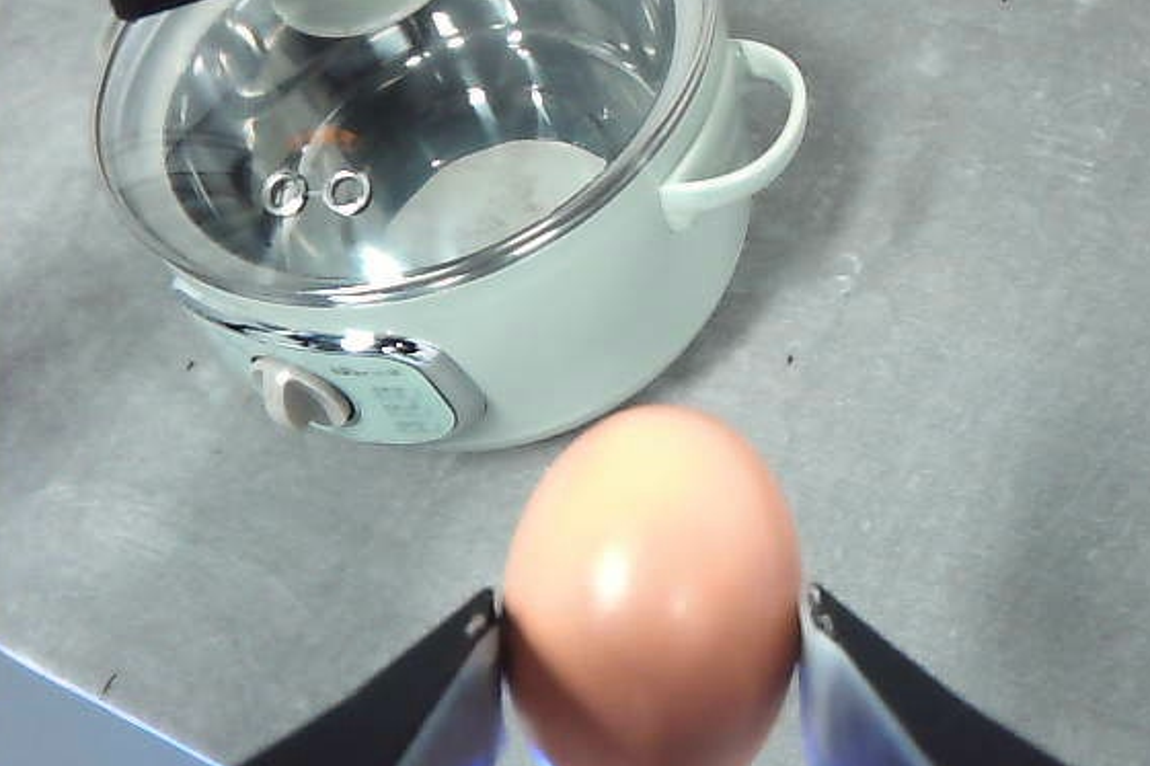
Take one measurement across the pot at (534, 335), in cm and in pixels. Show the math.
Real span ≈ 23.6 cm
Edge pixels: (113, 198), (752, 198)
Apparent span = 752 - 113 = 639 px
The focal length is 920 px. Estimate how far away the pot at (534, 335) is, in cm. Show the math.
Distance = focal length * real span / apparent span = 920 * 23.6 / 639 = 34.0 cm
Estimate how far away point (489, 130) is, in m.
0.474
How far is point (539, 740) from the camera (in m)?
0.118
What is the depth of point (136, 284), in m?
0.503
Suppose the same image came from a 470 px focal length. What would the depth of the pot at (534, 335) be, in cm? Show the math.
Distance = focal length * real span / apparent span = 470 * 23.6 / 639 = 17.4 cm
